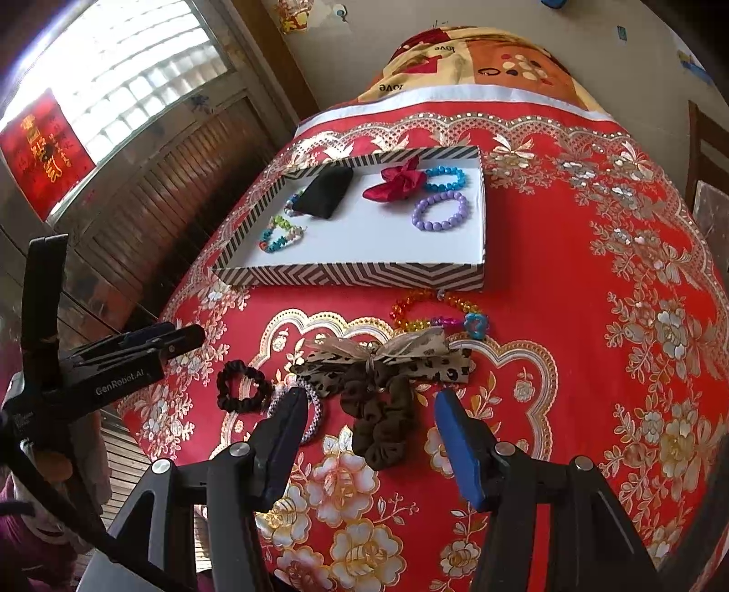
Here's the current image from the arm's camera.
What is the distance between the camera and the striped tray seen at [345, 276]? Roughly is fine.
263mm

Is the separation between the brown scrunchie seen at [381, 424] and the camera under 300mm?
Yes

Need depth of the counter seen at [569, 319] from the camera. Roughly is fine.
190mm

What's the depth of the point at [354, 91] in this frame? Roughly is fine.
687mm

